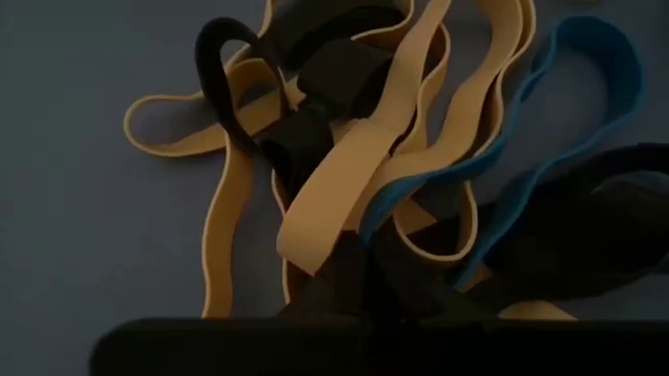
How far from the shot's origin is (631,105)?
136mm

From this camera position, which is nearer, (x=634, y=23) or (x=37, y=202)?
(x=37, y=202)

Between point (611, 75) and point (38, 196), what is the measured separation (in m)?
0.252

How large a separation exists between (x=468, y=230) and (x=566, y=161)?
0.173 ft

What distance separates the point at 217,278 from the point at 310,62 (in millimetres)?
85

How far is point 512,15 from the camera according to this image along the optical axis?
0.490ft

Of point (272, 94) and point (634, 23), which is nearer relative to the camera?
point (272, 94)

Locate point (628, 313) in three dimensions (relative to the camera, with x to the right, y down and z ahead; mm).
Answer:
(101, 43, 115)

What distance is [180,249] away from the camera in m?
0.130

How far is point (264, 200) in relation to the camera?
13.4 centimetres

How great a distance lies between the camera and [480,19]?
0.159m

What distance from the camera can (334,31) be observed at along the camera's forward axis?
0.489 ft

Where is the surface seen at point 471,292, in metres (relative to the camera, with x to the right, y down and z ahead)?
(0.045, 0.034, 0.111)

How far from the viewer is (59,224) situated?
0.136 m

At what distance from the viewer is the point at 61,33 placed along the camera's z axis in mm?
176

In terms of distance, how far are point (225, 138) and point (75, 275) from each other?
7.7 cm

